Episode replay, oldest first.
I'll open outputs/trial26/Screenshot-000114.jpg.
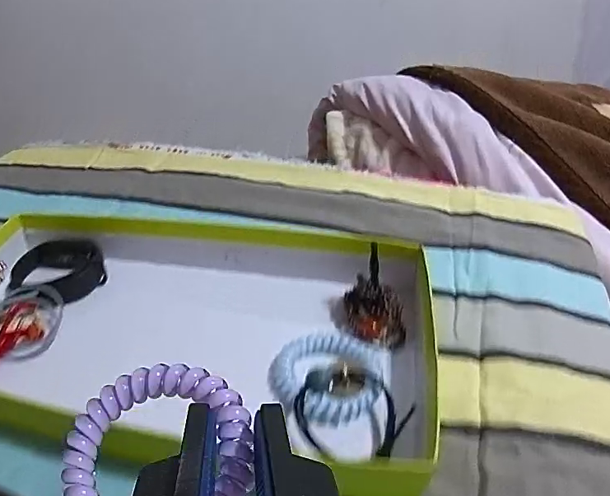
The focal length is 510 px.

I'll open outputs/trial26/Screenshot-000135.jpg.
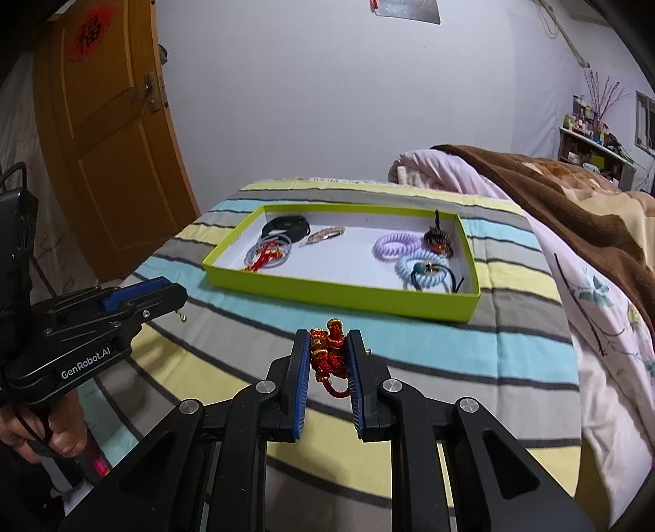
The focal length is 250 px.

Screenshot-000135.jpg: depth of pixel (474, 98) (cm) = 104
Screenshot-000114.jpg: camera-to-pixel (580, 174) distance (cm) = 54
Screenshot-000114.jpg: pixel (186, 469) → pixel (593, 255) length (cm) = 37
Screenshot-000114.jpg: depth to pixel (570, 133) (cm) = 56
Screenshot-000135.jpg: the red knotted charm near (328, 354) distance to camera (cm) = 11
